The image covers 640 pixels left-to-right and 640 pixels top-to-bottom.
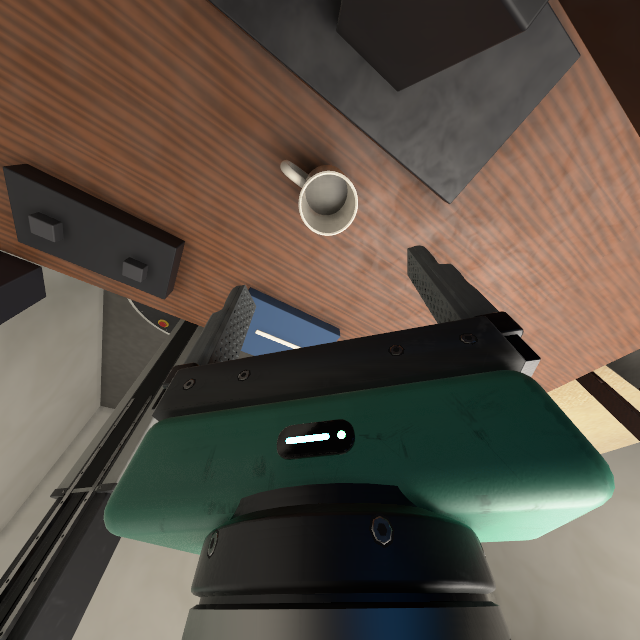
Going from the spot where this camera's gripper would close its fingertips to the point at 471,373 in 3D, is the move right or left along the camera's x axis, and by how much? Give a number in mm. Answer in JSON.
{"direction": "right", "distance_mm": 37}

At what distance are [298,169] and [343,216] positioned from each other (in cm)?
8.8

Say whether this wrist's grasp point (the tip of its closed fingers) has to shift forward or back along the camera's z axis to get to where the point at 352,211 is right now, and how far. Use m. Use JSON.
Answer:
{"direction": "forward", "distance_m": 0.149}

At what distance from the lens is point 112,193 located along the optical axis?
14.25 inches

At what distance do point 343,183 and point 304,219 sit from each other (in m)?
0.102

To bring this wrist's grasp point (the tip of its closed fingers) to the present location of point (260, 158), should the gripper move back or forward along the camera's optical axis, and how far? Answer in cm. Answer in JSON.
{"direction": "forward", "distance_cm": 17.3}

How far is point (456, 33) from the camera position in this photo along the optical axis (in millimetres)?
136

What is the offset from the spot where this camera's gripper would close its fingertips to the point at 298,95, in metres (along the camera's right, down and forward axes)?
(-0.031, -0.256, 0.132)

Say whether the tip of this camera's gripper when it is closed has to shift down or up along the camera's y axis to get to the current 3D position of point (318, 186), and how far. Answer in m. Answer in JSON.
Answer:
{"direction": "up", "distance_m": 0.174}

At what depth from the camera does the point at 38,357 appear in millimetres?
1071

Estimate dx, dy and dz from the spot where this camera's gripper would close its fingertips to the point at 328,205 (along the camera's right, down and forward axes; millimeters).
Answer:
(10, -154, 208)

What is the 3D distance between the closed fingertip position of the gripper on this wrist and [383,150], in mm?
285

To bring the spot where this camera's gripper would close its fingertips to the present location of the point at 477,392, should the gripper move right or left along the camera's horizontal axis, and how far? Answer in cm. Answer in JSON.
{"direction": "right", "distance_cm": 3.4}

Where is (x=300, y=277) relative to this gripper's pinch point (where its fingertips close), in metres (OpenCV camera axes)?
(-0.042, -0.055, 0.295)

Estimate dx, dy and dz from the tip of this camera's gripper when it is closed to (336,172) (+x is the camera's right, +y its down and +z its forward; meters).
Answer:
(0.016, -0.146, 0.112)

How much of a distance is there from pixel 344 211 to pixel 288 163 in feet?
0.330

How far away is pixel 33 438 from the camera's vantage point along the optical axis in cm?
132.1

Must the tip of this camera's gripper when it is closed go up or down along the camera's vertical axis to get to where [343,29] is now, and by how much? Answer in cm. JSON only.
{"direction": "up", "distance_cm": 25.9}

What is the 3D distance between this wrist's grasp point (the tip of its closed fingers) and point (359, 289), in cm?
32.5

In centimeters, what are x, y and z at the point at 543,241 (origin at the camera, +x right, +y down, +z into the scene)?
(40.0, -14.1, 41.6)
